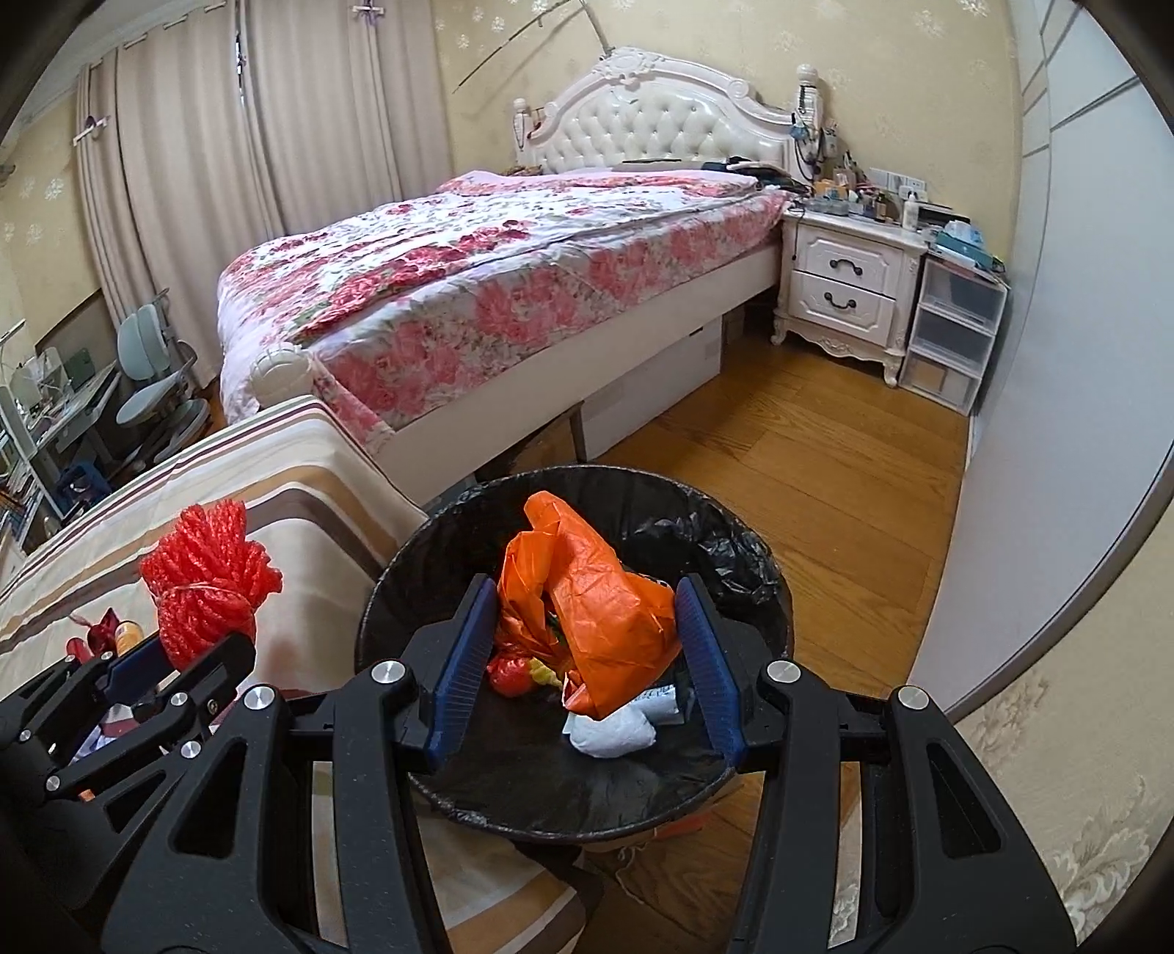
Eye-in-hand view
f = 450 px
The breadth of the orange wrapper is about 3.4 centimeters.
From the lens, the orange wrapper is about 10.4 centimeters away.
